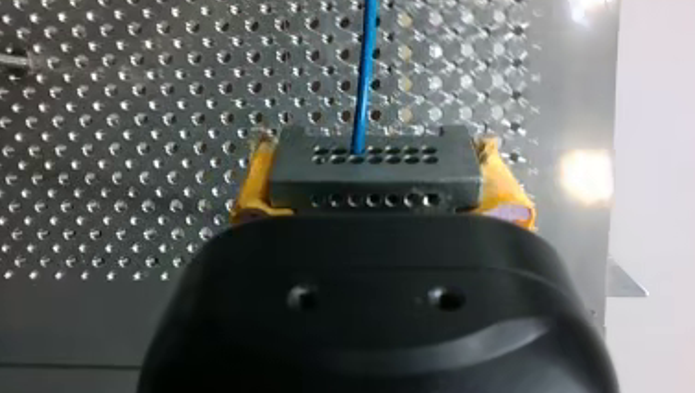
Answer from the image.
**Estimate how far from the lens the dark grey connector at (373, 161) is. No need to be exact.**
The dark grey connector at (373, 161) sits 5 in from the camera.

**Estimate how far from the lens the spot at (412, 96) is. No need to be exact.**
The spot at (412, 96) sits 14 in from the camera.

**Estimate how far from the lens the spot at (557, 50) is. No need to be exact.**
The spot at (557, 50) sits 14 in from the camera.

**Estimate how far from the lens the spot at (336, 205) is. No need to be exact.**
The spot at (336, 205) sits 4 in from the camera.

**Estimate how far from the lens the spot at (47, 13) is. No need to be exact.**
The spot at (47, 13) sits 15 in from the camera.

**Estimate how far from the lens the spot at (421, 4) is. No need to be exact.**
The spot at (421, 4) sits 14 in from the camera.

